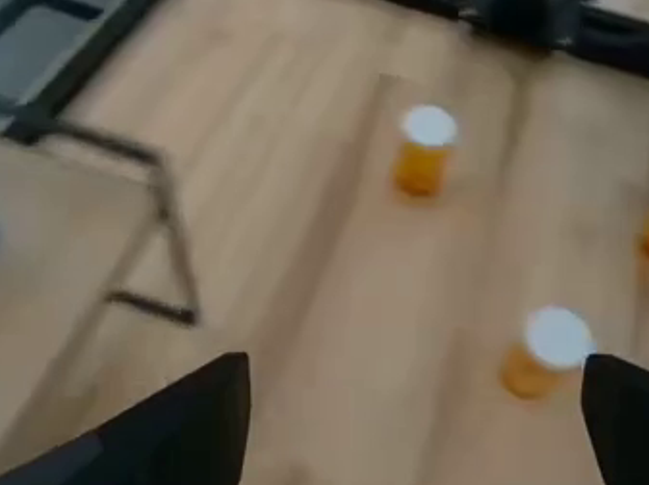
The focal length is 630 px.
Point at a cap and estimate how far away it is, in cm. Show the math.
Location: (561, 347)
Endpoints: (542, 308), (573, 368)
Span in the image = sqrt((573 - 542)**2 + (368 - 308)**2) = 68 px
Physical span ~ 4.4 cm
Distance from the camera = focal length * physical span / span in the image = 630 * 4.4 / 68 = 40.8 cm
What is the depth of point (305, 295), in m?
0.483
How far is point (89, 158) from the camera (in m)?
0.526
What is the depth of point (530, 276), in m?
0.518
